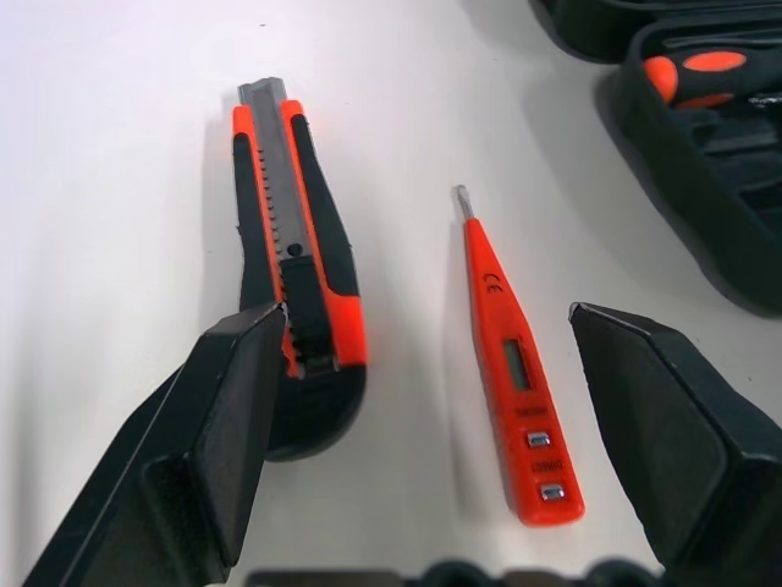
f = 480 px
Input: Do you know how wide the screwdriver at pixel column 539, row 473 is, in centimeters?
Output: 1.8 cm, roughly.
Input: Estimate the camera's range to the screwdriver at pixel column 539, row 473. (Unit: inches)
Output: Depth: 5.1 in.
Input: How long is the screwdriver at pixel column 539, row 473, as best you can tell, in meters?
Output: 0.098 m, roughly.
